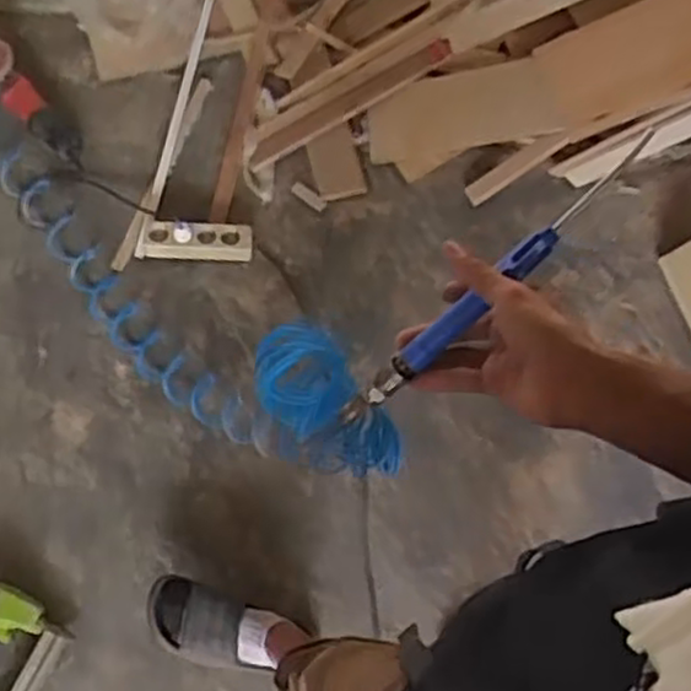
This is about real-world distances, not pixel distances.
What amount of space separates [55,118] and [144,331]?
1.644ft

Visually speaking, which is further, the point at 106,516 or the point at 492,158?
the point at 492,158

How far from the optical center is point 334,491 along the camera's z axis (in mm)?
1489

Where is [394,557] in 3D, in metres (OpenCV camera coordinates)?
(0.084, 0.365, 1.472)

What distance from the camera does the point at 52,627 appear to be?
1.361m

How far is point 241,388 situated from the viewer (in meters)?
1.474

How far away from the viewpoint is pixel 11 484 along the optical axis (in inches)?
58.82

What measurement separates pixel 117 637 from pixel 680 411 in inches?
43.80

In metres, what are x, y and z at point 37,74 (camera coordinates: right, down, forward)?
(-0.620, -0.542, 1.810)

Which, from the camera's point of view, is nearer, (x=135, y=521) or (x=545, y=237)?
(x=545, y=237)

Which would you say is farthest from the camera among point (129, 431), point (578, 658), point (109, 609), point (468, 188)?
point (468, 188)

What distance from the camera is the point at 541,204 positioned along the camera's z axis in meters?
1.831

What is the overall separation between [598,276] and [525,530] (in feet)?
1.794

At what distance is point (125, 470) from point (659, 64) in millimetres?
1265

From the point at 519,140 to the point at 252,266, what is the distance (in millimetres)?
604

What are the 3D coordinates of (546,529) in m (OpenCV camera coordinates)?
(0.354, 0.324, 1.511)

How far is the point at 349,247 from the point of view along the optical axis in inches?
71.58

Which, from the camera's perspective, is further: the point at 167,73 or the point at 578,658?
the point at 167,73

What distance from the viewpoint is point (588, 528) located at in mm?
1498

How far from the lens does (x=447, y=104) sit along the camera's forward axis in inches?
73.23

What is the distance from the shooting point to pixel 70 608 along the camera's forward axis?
4.619ft

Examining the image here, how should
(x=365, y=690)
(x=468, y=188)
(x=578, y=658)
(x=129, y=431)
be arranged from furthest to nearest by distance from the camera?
(x=468, y=188)
(x=129, y=431)
(x=365, y=690)
(x=578, y=658)

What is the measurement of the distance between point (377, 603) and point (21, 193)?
1020mm
